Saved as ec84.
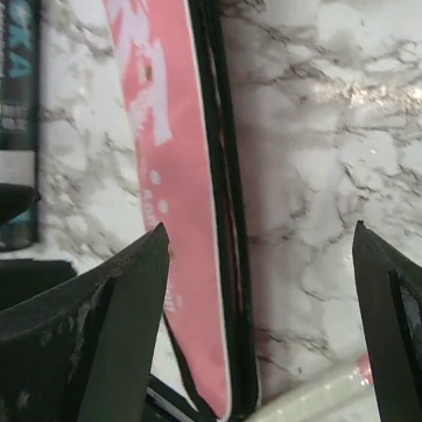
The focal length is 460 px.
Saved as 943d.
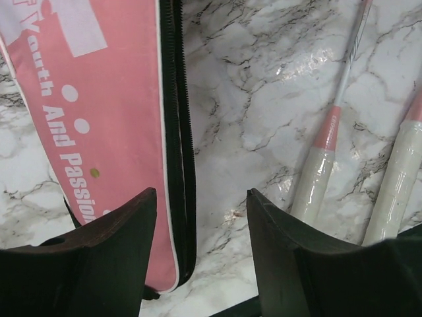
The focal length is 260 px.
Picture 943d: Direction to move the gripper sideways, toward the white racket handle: right.
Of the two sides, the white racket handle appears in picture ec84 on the right.
